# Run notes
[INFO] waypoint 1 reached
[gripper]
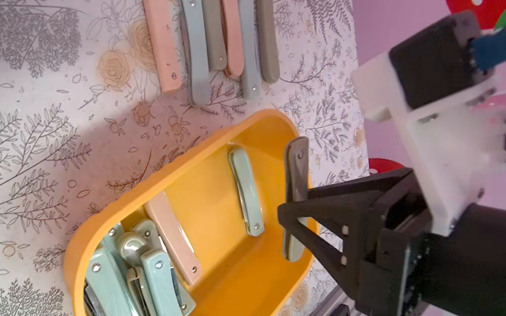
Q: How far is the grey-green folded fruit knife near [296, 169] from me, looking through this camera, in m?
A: ~0.253 m
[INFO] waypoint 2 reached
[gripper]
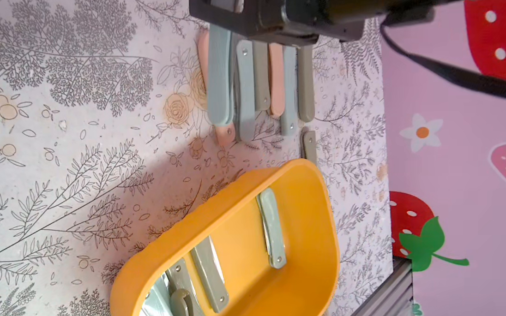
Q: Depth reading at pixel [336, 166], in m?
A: ~0.491 m
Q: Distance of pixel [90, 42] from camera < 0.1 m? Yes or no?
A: no
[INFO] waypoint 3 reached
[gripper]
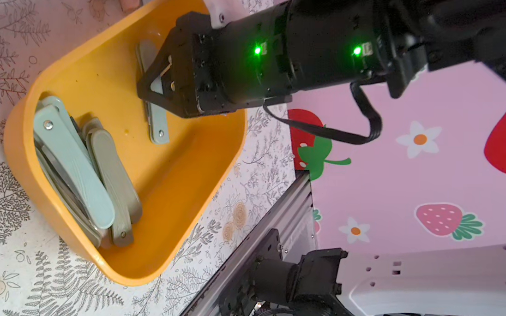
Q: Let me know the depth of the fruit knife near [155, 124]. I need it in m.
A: ~0.316 m
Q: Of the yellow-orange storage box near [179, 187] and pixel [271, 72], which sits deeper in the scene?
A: the yellow-orange storage box near [179, 187]
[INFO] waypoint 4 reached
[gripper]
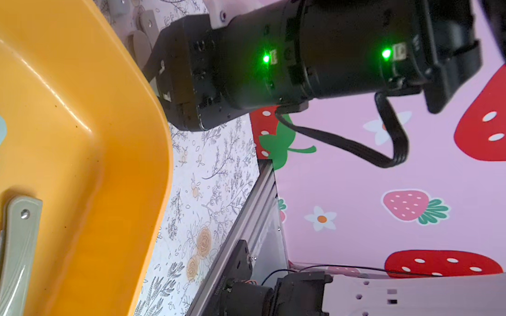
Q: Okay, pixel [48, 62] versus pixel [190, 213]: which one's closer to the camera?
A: pixel [48, 62]
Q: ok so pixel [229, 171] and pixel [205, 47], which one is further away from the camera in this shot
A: pixel [229, 171]
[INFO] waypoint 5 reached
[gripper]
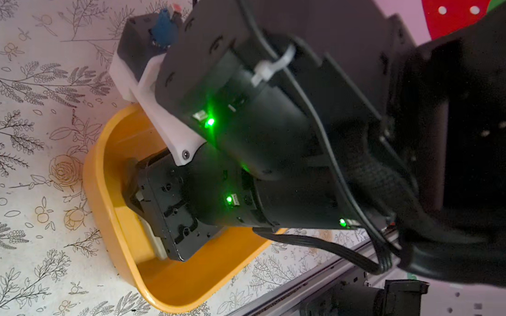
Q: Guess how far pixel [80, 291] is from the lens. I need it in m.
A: ~0.231 m
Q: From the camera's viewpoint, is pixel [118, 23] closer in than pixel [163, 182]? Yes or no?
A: no
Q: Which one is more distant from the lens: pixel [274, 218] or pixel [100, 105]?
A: pixel [100, 105]
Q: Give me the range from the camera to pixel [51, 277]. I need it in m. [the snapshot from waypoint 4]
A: ~0.181 m
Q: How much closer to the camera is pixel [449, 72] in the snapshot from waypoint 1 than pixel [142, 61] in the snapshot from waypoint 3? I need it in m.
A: 0.138 m
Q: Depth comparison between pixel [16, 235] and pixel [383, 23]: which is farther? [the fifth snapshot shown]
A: pixel [16, 235]
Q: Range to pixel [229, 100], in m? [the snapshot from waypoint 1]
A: ~0.342 m
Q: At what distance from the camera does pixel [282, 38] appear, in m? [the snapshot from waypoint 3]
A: ~0.212 m
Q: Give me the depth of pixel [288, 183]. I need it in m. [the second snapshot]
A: ~0.366 m
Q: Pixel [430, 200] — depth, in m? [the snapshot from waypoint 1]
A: ~0.184 m
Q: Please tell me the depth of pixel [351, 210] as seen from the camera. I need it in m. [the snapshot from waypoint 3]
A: ~0.747 m
